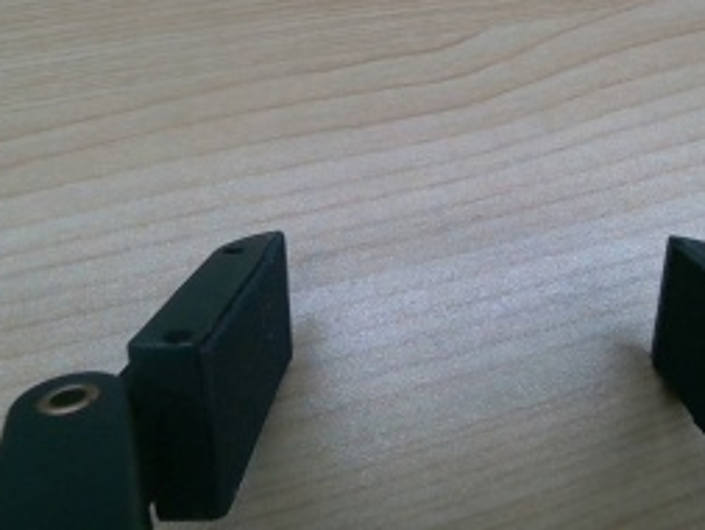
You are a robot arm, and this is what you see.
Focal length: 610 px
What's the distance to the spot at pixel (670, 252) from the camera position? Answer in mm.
about 83 mm
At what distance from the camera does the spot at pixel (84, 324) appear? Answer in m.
about 0.120 m
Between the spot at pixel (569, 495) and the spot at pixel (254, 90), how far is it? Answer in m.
about 0.108 m
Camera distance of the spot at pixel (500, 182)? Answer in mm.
about 126 mm
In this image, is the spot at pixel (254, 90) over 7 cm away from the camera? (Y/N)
Y
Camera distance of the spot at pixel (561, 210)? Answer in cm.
about 12.2 cm
